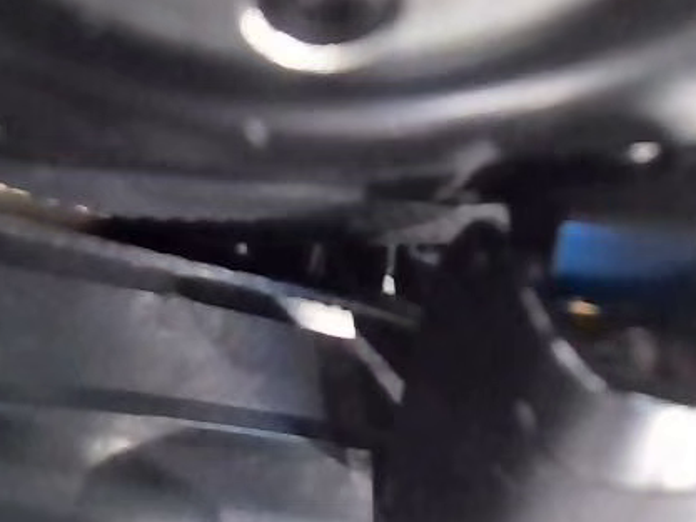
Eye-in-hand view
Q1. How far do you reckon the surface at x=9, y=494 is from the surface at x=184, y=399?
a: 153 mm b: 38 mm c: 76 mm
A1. b

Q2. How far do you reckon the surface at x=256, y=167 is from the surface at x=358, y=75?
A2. 13 mm

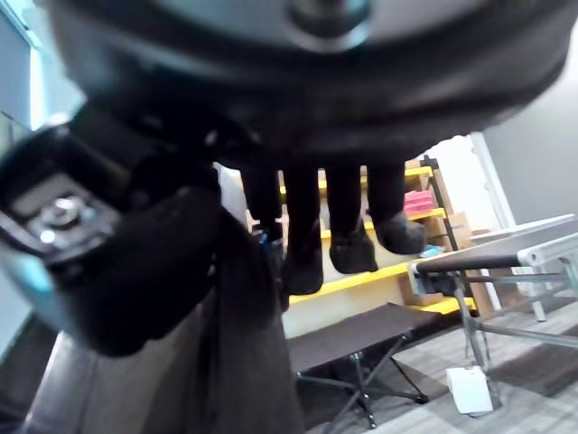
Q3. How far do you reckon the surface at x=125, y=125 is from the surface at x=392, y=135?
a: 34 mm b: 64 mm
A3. b

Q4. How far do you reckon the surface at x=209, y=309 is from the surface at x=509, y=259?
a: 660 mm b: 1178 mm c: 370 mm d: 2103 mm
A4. b

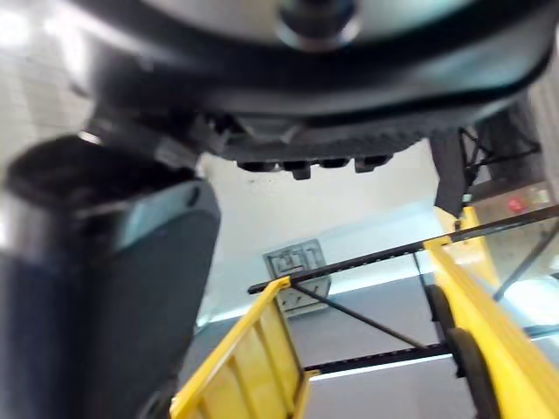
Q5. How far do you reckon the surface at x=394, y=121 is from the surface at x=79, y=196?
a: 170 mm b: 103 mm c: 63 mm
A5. c

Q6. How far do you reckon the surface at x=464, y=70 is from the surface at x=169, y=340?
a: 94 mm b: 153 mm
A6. a

